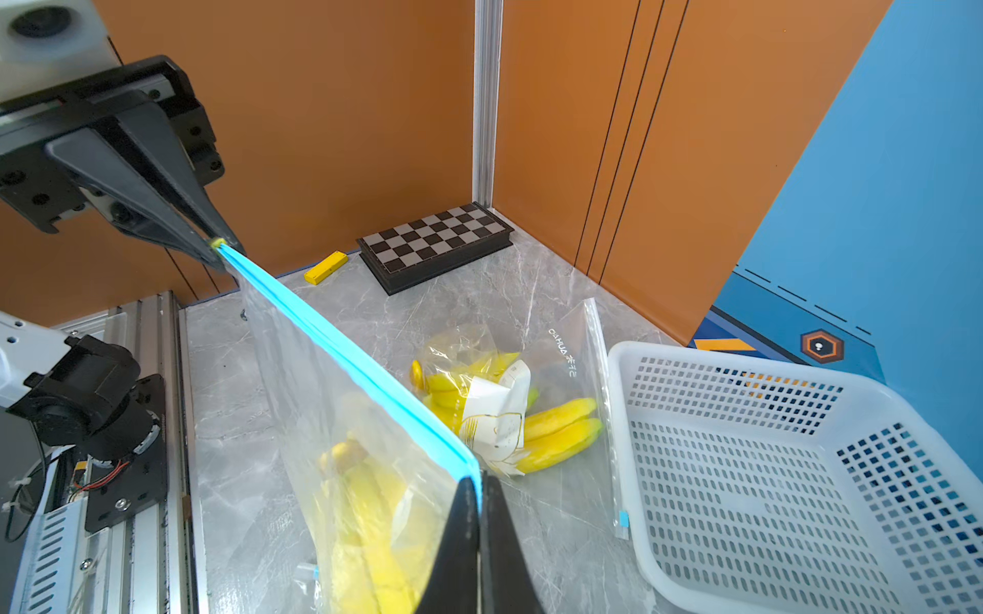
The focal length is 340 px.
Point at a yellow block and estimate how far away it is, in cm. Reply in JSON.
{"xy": [325, 267], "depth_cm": 70.3}
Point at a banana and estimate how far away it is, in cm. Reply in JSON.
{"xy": [544, 423], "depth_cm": 44.8}
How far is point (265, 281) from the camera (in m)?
0.16
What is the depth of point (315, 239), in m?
0.77
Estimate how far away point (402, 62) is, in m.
0.69
